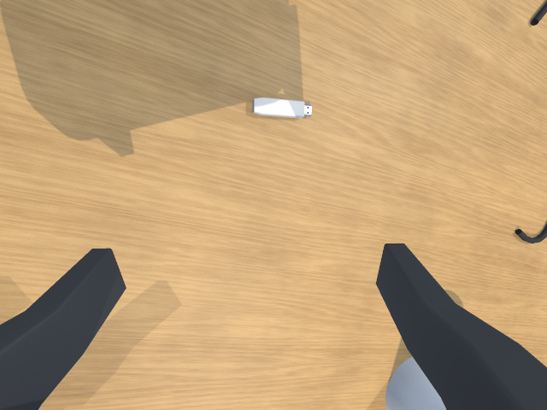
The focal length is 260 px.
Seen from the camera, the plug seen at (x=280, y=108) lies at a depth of 18.6 centimetres.
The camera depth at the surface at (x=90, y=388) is 17.8 centimetres.
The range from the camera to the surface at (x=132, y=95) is 16.3 centimetres.
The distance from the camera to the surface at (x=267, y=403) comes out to 22.3 centimetres.
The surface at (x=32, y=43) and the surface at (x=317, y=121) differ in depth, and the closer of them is the surface at (x=32, y=43).
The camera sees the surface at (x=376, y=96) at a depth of 21.7 centimetres.
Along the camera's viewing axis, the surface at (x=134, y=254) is 17.6 centimetres out.
